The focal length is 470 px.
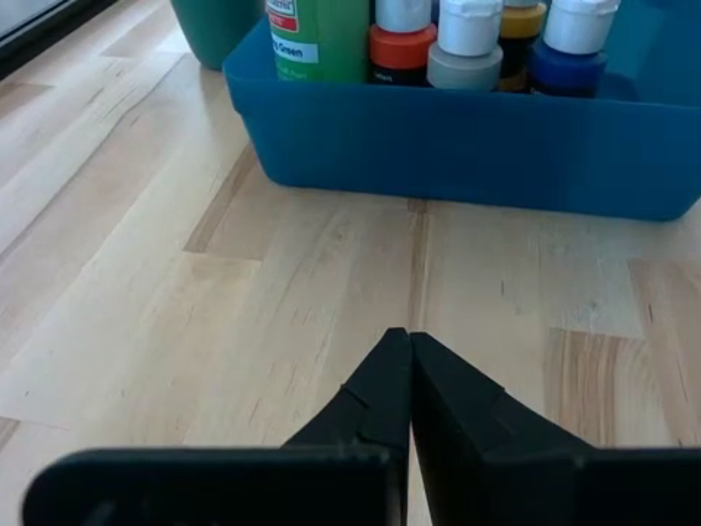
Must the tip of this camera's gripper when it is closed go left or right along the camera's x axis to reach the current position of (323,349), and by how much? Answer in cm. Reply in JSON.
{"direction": "left", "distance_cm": 2.5}

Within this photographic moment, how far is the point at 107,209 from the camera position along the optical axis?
0.270 meters

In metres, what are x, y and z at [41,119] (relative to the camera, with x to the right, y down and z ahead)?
(-0.221, -0.103, 0.343)

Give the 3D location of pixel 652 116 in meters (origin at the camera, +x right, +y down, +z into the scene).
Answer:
(0.128, -0.062, 0.195)

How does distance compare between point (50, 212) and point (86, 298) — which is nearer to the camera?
point (86, 298)

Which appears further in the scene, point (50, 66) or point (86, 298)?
point (50, 66)

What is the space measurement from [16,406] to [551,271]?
9.40 inches

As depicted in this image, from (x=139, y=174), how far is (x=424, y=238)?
178 mm

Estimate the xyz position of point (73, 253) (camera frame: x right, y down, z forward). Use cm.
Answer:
(-14.3, -0.5, 24.8)

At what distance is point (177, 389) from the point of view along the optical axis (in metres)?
0.192

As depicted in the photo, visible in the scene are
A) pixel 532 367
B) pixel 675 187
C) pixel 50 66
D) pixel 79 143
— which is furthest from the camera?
pixel 50 66

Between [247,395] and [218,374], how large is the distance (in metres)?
0.017

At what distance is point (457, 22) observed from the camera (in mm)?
195

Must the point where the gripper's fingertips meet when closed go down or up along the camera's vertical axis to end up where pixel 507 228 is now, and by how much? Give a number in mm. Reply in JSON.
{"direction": "up", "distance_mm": 38}

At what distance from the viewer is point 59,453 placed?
0.581ft

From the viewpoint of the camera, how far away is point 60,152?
311mm

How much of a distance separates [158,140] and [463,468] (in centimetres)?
30.9

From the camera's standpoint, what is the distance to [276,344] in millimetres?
204

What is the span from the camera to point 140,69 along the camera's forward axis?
39.0 cm

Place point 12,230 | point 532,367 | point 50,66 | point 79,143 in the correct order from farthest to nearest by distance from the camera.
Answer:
point 50,66 → point 79,143 → point 12,230 → point 532,367

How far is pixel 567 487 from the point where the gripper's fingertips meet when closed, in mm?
72

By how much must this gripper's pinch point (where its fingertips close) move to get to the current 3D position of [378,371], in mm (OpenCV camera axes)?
(-8, -1, -26)

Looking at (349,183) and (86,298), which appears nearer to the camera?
(86,298)

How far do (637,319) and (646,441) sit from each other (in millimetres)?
57

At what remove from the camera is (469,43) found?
0.655ft

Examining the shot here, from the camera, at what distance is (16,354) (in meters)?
0.208

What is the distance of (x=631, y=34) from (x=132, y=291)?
1.216 ft
